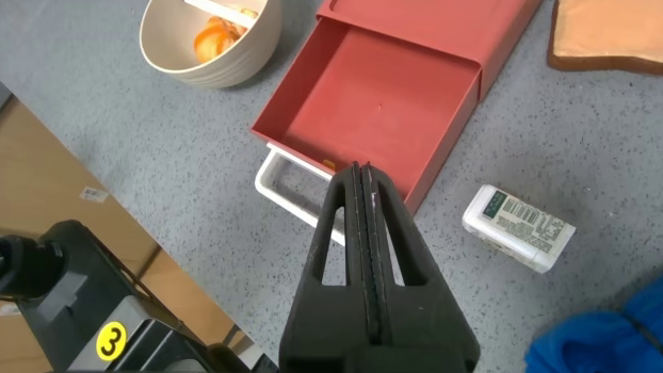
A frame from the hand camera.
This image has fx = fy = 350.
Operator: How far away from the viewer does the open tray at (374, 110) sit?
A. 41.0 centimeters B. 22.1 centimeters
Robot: A
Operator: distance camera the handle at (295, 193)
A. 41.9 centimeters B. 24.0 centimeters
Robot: A
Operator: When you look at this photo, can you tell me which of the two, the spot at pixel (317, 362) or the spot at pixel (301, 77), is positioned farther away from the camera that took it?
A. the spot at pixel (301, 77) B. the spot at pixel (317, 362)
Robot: A
